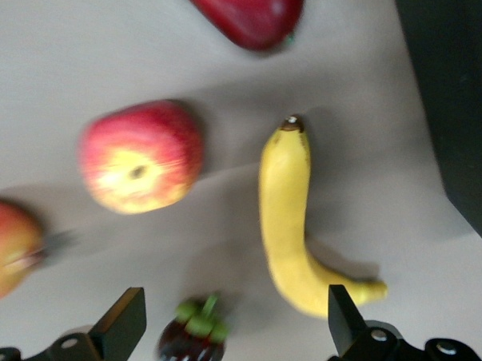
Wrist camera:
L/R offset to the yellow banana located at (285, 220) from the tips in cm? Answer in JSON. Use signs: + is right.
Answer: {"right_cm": 3.0}
